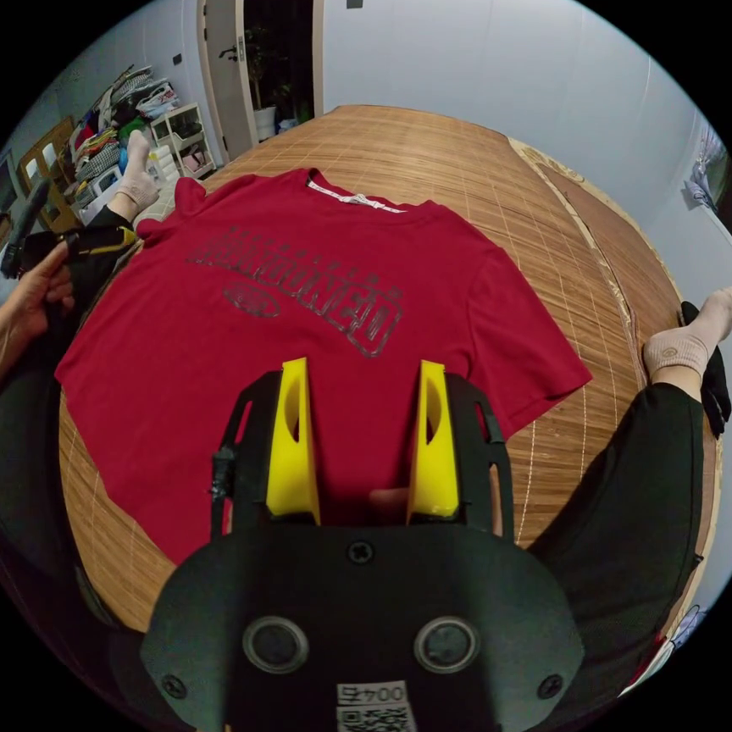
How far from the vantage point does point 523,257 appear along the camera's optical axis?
11.86 inches

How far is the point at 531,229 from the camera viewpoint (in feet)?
1.136

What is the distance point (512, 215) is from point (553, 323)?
27.8 cm

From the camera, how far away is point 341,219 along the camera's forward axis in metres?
0.298

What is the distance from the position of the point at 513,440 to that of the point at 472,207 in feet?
1.298

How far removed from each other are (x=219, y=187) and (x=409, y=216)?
1.354 feet

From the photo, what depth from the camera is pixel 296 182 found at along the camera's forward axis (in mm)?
330

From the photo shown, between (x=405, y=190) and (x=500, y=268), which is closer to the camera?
(x=500, y=268)

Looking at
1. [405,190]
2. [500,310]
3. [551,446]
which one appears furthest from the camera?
[405,190]

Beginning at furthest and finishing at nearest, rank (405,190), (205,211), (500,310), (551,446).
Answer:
(405,190), (205,211), (500,310), (551,446)

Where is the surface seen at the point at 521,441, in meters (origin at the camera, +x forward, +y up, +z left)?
(0.194, -0.073, -0.152)

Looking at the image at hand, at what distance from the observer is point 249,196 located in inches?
12.30

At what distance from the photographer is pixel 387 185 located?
36.3cm

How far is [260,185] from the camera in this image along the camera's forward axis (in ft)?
1.044

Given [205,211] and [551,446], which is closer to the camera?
[551,446]

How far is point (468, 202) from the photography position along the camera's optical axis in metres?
0.360

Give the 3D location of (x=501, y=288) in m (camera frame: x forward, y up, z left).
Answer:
(0.255, 0.096, -0.166)

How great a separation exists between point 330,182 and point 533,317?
406 millimetres

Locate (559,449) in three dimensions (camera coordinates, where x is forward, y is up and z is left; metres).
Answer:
(0.190, -0.086, -0.205)

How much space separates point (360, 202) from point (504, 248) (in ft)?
0.770

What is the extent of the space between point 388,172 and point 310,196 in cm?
19.7

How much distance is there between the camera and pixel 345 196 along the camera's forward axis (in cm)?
33.1

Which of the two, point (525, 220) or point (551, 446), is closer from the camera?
point (551, 446)
